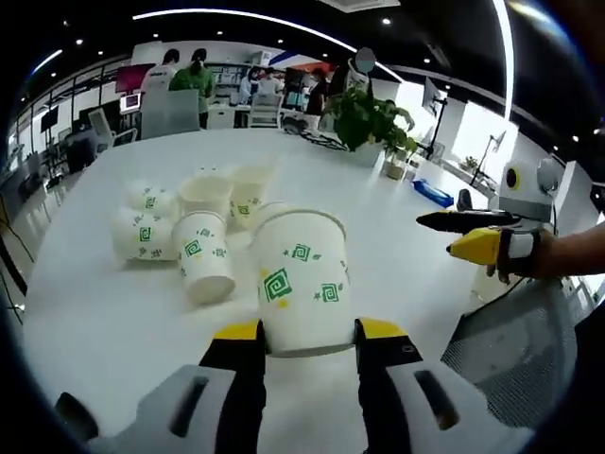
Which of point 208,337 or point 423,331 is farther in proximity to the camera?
point 423,331

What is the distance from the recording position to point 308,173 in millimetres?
555

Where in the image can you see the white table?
(113, 322)

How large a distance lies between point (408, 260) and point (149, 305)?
0.397m

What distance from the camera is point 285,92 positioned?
3.349 m

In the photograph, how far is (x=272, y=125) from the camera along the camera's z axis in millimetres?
2785

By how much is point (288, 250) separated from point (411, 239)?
356mm

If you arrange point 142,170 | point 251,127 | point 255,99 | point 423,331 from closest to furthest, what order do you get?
1. point 423,331
2. point 142,170
3. point 255,99
4. point 251,127

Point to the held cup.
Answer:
(301, 282)

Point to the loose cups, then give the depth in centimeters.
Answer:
(184, 227), 19.0 centimeters

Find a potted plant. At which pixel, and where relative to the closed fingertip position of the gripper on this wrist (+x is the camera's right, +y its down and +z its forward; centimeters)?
[371, 121], offset (22.9, -41.7, 48.1)

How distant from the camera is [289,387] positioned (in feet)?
0.455

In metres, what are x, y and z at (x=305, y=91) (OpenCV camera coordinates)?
(-0.033, -2.795, 3.457)

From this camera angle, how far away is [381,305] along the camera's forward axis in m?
0.234

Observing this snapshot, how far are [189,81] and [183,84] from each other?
0.067 m

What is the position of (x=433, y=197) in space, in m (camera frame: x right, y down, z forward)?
(0.463, -0.107, 0.623)

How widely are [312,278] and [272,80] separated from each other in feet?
15.894

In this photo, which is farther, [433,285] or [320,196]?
[320,196]

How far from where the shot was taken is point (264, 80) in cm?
352.1

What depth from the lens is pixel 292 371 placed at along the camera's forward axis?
0.501 feet

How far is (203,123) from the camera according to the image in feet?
7.124
